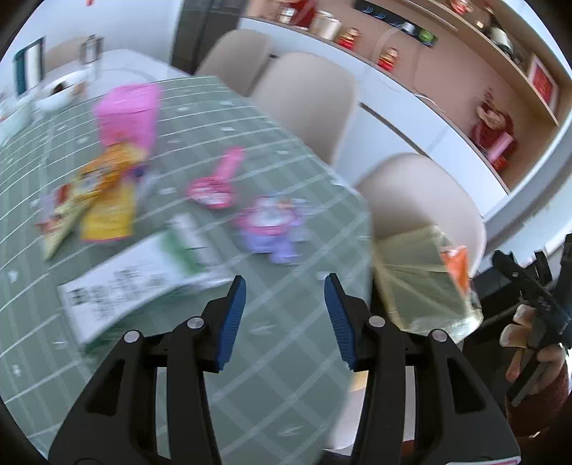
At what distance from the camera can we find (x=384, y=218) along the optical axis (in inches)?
15.00

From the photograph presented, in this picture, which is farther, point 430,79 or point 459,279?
point 430,79

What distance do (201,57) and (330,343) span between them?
1.82 metres

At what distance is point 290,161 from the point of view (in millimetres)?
352

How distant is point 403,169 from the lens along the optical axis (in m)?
0.35

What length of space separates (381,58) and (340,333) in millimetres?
1251

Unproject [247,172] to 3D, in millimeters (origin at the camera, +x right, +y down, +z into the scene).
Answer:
(-51, -80, 303)

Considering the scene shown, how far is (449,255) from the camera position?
0.30 metres

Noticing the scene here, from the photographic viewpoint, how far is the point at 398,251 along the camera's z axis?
0.33 metres

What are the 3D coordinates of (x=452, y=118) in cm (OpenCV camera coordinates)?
(87.3, -56.5, 77.5)

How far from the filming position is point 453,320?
23.6 cm

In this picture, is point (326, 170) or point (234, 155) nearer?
point (234, 155)

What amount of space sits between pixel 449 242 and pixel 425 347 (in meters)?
0.44

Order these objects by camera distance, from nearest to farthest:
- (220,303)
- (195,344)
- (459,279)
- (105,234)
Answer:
(195,344) → (220,303) → (105,234) → (459,279)

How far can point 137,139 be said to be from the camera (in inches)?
8.46

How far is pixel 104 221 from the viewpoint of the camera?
150 mm

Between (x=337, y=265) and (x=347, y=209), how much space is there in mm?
105
